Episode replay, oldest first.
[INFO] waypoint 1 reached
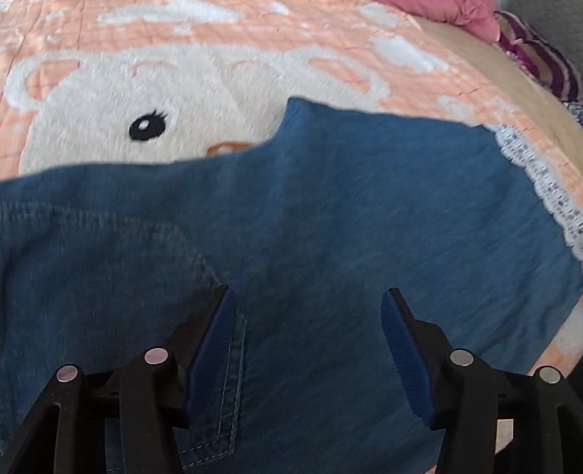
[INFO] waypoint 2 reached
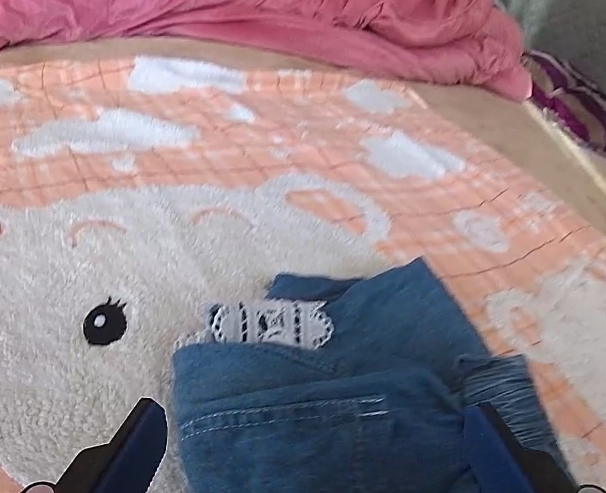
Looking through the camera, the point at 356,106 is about 56.9 centimetres away.
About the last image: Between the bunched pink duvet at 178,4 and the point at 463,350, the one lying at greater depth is the bunched pink duvet at 178,4.
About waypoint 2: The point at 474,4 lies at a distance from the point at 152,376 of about 104.5 centimetres.
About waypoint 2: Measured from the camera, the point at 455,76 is 90.1 centimetres away.
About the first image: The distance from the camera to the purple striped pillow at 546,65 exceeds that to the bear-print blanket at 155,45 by 47.9 centimetres.
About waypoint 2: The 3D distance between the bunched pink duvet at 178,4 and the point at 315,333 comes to 69.1 centimetres.
